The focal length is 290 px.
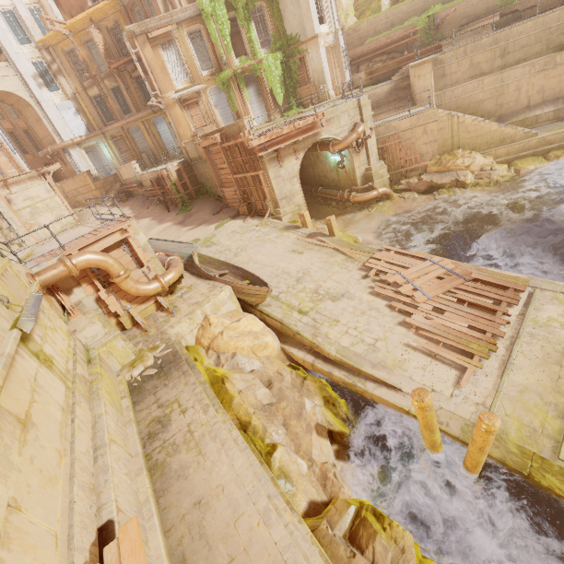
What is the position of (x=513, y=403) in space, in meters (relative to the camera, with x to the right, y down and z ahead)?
(5.67, 2.96, 7.29)

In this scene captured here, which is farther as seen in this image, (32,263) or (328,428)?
(32,263)

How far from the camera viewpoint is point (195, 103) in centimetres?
2459

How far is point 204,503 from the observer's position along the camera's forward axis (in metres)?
4.94

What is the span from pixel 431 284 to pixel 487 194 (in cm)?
1051

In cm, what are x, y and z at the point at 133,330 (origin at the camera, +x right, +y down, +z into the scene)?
(-548, 178, 1077)

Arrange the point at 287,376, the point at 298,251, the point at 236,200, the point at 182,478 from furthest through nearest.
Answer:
the point at 236,200 → the point at 298,251 → the point at 287,376 → the point at 182,478

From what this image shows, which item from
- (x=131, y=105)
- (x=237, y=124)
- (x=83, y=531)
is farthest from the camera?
(x=131, y=105)

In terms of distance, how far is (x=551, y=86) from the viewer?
1856 centimetres

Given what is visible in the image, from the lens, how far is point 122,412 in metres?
6.99

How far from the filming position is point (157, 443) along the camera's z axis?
6252mm

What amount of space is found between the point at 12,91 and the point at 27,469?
37.2 meters

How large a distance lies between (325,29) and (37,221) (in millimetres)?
28424

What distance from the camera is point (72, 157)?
3031 centimetres

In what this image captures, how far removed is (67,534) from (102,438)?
73.9 inches

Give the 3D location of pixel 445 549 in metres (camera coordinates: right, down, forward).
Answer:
(3.41, 5.58, 6.19)

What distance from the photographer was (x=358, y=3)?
98.3 feet

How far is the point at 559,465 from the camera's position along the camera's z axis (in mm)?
6090

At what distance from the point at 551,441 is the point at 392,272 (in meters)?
6.79

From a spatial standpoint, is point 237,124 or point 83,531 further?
point 237,124

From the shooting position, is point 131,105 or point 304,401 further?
point 131,105

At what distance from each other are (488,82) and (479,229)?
10934 millimetres

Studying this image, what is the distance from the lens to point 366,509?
5734 millimetres
